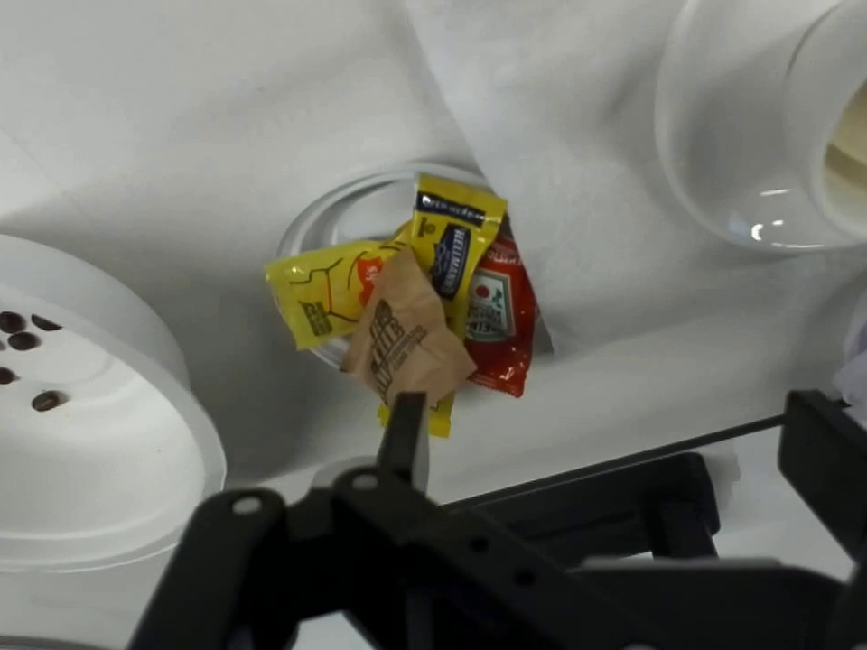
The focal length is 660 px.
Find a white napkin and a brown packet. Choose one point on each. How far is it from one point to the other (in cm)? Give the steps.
White napkin: pixel (570, 135), depth ≈ 20.6 cm
Brown packet: pixel (407, 329), depth ≈ 21.8 cm
Offset across the image ≈ 7.9 cm
Depth offset = 21.8 − 20.6 = 1.2 cm
Total distance = √(offset across the image² + depth offset²) = √(7.9² + 1.2²) = 8.0 cm
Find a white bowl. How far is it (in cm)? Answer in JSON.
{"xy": [110, 433], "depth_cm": 28.1}
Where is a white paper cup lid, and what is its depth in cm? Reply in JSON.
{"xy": [367, 212], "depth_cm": 22.2}
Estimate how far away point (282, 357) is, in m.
0.268
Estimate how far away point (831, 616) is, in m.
0.077
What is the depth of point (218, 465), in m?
0.224
